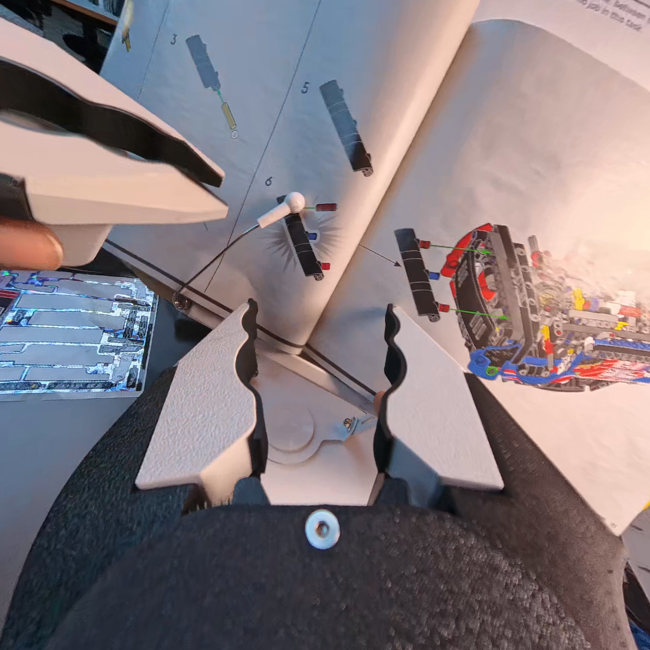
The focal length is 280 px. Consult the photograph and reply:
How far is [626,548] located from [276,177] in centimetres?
36.5

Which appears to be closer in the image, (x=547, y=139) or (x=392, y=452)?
(x=392, y=452)

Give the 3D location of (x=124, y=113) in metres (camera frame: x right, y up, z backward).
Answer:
(-0.072, 0.075, -0.103)

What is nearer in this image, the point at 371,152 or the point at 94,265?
the point at 371,152

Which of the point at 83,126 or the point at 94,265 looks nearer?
the point at 83,126

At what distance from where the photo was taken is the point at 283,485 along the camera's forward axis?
27.0cm

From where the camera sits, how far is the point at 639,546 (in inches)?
8.38

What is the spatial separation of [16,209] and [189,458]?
3.44 inches

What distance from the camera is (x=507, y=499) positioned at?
5.7 centimetres

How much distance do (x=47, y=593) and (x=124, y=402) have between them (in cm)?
28.1

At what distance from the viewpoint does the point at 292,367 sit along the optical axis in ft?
0.560

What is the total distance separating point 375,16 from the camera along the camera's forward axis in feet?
0.411

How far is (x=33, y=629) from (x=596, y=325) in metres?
0.223

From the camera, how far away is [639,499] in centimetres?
17.4

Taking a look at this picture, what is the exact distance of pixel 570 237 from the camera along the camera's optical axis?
144 millimetres

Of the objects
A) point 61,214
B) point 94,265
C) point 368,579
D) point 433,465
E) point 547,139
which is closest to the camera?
point 368,579

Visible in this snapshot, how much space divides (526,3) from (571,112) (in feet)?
0.205

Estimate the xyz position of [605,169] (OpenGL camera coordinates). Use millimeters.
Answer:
(135, 75, -139)

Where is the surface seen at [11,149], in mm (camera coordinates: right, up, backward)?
(-86, 48, -79)

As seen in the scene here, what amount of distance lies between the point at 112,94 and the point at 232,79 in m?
0.067

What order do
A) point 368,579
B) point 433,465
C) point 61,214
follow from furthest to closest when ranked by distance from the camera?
point 61,214 > point 433,465 > point 368,579

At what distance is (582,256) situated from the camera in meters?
0.146

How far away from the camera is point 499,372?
0.512 ft
